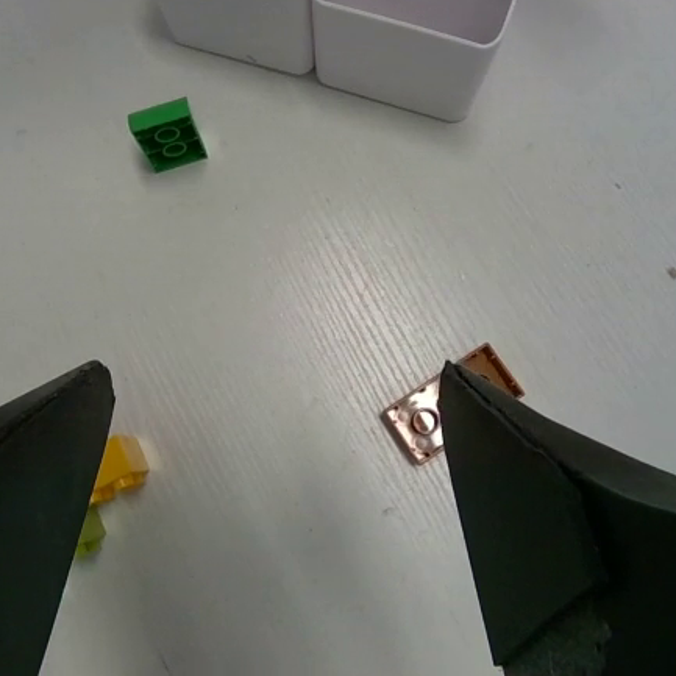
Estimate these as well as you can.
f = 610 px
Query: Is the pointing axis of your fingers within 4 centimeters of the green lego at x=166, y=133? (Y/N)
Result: N
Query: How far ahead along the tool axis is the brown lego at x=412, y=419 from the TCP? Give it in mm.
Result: 69 millimeters
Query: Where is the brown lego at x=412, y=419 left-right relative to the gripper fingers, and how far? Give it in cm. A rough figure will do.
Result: 6 centimeters to the right
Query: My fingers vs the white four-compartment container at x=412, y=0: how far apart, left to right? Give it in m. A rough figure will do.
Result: 0.07 meters to the right
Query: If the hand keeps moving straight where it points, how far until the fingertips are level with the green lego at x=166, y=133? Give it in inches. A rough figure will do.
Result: 8 inches
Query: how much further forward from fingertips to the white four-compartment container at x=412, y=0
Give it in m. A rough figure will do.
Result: 0.26 meters
